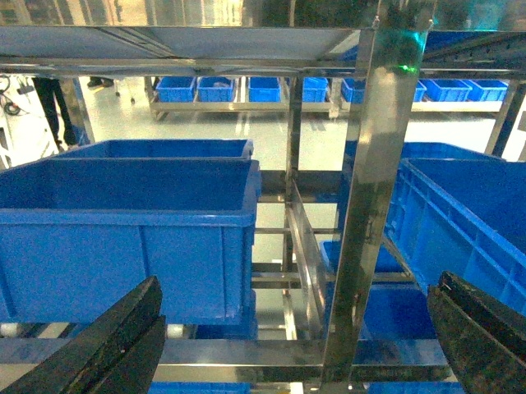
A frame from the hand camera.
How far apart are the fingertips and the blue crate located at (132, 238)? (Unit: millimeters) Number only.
358
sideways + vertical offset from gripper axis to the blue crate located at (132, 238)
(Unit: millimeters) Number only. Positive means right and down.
-178, 173
